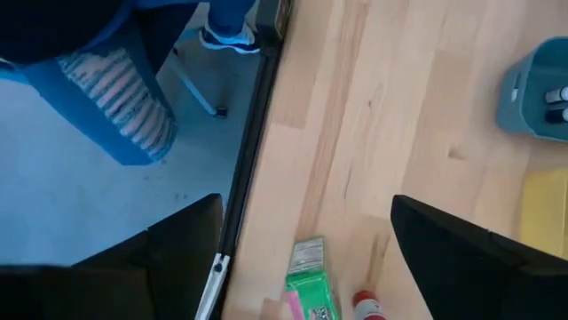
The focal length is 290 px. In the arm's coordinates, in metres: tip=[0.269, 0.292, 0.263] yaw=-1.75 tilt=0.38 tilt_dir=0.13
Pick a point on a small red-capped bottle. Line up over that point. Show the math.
Small red-capped bottle: pixel (366, 303)
Where the gripper would land: (315, 173)
Offset right in the picture: about 0.062 m
Offset up in the picture: about -0.156 m
Picture right, in the arm's axes = (cos(yaw), sin(yaw)) = (cos(-1.75), sin(-1.75)) = (-0.178, -0.984)
Picture up, in the arm's axes = (-sin(yaw), cos(yaw)) = (0.984, -0.178)
Move = offset right * picture right + offset up * picture up = 0.062 * (-0.178, -0.984) + (-0.156) * (0.984, -0.178) = (-0.165, -0.033) m
Goal = tip + move = (0.269, 0.292) + (-0.165, -0.033) = (0.104, 0.259) m
Length of the move = sqrt((-0.165)^2 + (-0.033)^2) = 0.168 m
Lined up already (within 0.02 m)? 0.168 >= 0.02, so no
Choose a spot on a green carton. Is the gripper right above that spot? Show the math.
Green carton: pixel (308, 281)
Where the gripper would land: (315, 173)
Offset right in the picture: about -0.005 m
Offset up in the picture: about -0.093 m
Picture right, in the arm's axes = (cos(yaw), sin(yaw)) = (cos(-1.75), sin(-1.75)) = (-0.178, -0.984)
Picture up, in the arm's axes = (-sin(yaw), cos(yaw)) = (0.984, -0.178)
Move = offset right * picture right + offset up * picture up = -0.005 * (-0.178, -0.984) + (-0.093) * (0.984, -0.178) = (-0.091, 0.021) m
Goal = tip + move = (0.269, 0.292) + (-0.091, 0.021) = (0.178, 0.313) m
Length of the move = sqrt((-0.091)^2 + 0.021^2) = 0.093 m
Lined up (within 0.02 m)? 0.093 >= 0.02, so no
